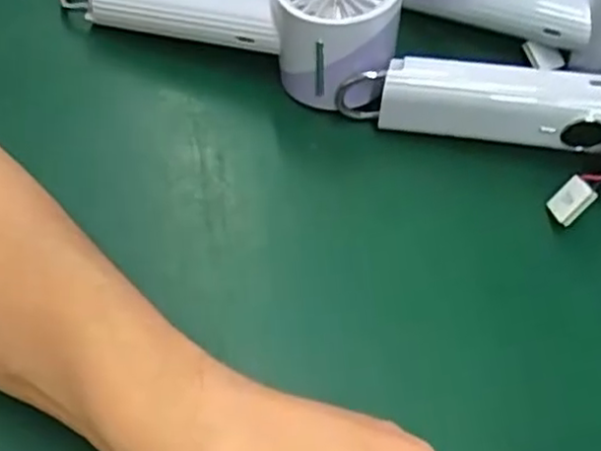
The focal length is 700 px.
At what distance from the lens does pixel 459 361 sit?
13.33 inches

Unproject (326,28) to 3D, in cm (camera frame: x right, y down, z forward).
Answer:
(1.2, -9.4, 34.0)

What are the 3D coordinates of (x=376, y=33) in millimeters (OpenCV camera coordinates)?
(36, -92, 342)

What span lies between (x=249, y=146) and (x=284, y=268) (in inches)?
2.80

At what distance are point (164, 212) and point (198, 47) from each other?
0.106 metres

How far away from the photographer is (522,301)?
344 millimetres

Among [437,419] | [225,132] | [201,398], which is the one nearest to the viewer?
[201,398]

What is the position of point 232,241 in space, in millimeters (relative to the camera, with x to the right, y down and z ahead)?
(-34, 8, 343)

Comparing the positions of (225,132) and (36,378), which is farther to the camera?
(225,132)

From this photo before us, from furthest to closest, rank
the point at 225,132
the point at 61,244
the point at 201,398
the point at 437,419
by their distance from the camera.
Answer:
the point at 225,132 → the point at 437,419 → the point at 61,244 → the point at 201,398

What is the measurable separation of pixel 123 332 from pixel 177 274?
0.118 metres

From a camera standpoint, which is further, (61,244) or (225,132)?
(225,132)

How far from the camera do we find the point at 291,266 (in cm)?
34.3

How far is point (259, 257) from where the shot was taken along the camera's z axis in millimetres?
342

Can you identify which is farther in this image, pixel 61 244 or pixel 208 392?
pixel 61 244

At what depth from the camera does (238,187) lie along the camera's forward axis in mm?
357

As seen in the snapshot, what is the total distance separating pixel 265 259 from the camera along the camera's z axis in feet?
1.122

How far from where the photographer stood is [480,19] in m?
0.413

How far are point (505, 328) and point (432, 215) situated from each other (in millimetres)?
64

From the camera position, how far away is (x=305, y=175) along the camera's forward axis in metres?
0.365

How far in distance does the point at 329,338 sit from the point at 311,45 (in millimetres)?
145

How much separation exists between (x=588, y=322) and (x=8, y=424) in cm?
26.0

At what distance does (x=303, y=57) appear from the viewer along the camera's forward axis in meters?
0.361
